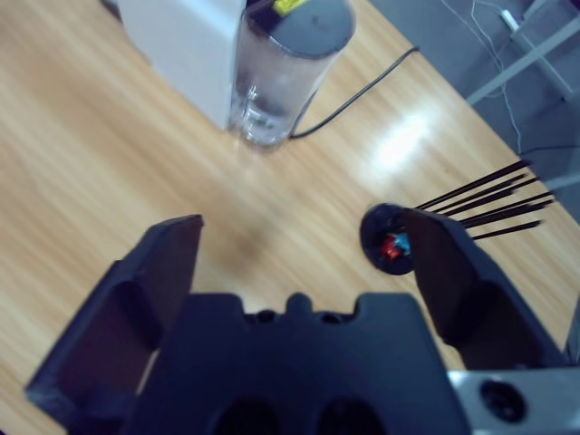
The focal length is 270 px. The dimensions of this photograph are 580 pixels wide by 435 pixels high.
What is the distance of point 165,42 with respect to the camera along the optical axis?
0.294 m

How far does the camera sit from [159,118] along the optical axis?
0.341 meters

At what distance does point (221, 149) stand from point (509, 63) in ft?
8.681

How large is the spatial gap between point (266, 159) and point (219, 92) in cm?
10.5

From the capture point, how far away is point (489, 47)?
77.32 inches

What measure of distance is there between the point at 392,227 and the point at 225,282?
0.247 m

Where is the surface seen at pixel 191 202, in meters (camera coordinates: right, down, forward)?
(-0.130, -0.034, 0.331)

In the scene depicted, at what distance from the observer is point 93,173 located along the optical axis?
0.304 m

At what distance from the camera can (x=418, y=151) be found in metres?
0.468

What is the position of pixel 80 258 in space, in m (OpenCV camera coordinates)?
(-0.230, 0.030, 0.283)

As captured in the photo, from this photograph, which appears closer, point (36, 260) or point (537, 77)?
point (36, 260)

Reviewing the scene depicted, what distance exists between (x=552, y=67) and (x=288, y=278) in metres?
3.125

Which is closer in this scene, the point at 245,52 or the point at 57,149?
the point at 245,52

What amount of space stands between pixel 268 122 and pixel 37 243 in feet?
0.907

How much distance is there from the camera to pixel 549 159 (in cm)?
188.7

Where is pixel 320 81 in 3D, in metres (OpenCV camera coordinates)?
(0.023, -0.152, 0.274)

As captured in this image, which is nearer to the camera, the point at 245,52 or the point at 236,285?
the point at 245,52

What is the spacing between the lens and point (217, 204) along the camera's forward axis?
1.115 feet

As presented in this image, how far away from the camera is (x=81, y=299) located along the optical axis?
0.904 ft

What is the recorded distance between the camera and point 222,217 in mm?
339

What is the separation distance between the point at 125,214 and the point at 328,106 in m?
0.328

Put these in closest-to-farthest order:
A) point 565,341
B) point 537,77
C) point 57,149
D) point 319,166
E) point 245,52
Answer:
point 245,52
point 57,149
point 319,166
point 565,341
point 537,77

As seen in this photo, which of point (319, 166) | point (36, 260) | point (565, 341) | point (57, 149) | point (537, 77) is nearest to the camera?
point (36, 260)
